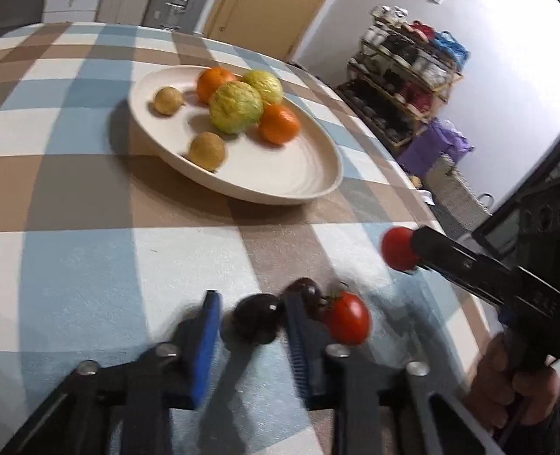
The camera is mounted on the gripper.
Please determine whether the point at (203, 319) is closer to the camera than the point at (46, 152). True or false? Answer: True
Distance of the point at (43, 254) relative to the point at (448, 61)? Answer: Around 176.0 cm
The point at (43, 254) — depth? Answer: Around 9.6 cm
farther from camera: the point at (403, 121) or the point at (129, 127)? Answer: The point at (403, 121)
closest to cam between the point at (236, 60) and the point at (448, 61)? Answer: The point at (236, 60)
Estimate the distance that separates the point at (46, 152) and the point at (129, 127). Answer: Around 7.2 cm
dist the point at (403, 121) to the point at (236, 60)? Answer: Around 148.6 cm
